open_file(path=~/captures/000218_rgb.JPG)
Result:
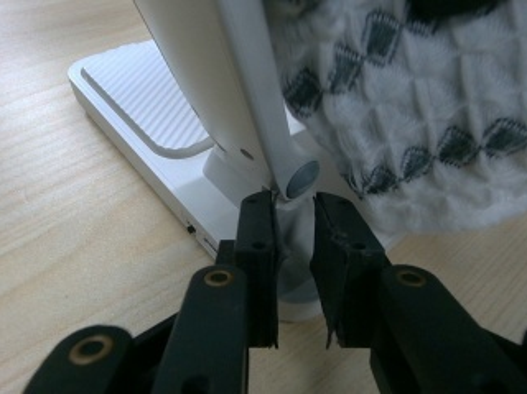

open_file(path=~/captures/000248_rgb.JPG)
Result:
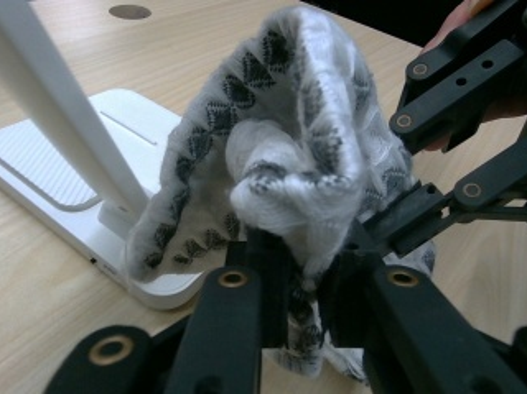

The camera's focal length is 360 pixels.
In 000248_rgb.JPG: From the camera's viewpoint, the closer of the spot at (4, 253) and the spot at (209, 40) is the spot at (4, 253).
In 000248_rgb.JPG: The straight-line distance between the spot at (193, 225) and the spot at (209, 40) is 0.361 m.
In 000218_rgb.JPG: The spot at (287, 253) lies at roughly 0.095 m from the camera.
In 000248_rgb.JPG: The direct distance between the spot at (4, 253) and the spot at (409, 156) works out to 0.203 m.
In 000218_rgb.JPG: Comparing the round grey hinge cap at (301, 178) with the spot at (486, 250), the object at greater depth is the spot at (486, 250).
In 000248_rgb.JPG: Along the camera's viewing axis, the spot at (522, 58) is 0.122 m out.
